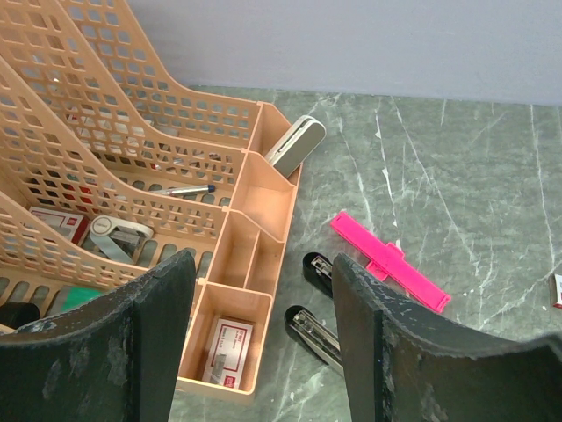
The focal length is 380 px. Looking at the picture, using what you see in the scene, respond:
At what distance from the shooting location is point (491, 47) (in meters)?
0.561

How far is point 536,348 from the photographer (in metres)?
0.038

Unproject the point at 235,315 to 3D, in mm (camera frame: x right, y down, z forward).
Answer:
(-47, 108, 393)

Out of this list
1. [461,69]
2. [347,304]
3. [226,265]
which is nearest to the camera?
[347,304]

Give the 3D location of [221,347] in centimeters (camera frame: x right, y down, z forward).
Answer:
(-5.9, 13.6, 37.6)

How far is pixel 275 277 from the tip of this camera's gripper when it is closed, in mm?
267

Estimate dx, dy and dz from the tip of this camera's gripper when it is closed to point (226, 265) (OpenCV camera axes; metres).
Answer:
(-0.054, 0.042, 0.278)

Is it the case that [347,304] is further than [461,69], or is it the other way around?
[461,69]

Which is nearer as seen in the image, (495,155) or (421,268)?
(421,268)

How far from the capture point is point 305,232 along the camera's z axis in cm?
47.5

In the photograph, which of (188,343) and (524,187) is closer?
(188,343)

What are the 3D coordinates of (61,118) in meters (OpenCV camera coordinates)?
(-0.254, -0.107, 0.434)

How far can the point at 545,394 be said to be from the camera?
37mm

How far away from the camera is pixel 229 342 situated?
380 millimetres

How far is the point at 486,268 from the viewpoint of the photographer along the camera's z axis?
464mm

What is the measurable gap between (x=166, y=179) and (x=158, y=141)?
0.071 m

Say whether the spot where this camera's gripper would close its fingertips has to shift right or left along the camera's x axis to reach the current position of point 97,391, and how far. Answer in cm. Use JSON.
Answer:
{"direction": "left", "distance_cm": 2.6}

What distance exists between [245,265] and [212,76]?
0.339 m

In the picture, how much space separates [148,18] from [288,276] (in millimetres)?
412

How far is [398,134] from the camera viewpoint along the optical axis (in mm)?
580

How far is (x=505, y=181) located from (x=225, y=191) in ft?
1.304

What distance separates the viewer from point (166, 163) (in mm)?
476

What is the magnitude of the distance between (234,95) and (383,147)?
24.8 cm

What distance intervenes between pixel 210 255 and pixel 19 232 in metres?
0.192

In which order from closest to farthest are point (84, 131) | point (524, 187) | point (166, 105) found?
point (84, 131) → point (166, 105) → point (524, 187)

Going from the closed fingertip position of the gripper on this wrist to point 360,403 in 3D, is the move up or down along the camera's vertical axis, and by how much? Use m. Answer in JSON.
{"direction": "down", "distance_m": 0.033}

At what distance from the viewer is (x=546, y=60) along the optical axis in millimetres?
578
